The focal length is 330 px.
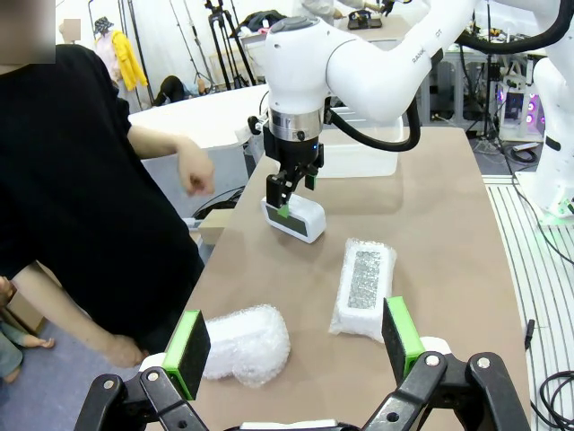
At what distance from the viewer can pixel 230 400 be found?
43.5 centimetres

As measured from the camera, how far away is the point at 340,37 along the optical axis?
0.407 m

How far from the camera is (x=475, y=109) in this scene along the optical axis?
2.253m

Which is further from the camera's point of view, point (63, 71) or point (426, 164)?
point (426, 164)

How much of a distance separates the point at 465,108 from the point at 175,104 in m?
2.193

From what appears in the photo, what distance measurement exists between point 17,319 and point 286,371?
7.508ft

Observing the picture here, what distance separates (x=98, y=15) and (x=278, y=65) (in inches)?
167.13

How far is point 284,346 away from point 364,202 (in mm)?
385

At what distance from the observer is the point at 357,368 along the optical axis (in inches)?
17.27

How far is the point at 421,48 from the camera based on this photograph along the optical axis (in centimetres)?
36.6

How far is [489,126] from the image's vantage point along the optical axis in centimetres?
212.8

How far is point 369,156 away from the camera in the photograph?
0.711 meters

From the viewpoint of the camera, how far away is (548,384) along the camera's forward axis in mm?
413

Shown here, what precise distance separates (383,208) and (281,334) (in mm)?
372

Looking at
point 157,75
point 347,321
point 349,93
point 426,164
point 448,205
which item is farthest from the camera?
point 157,75

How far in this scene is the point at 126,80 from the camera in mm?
3344

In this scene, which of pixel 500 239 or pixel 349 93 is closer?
pixel 349 93

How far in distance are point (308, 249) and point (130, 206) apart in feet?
1.211

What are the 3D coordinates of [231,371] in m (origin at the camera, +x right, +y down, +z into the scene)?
(-0.085, 0.219, 0.436)

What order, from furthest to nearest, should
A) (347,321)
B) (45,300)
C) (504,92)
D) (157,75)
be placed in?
(157,75) > (504,92) > (45,300) > (347,321)

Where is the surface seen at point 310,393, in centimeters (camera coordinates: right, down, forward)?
(3.0, 24.8, 42.4)

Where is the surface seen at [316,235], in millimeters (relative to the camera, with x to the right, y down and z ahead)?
(52, 29, 638)
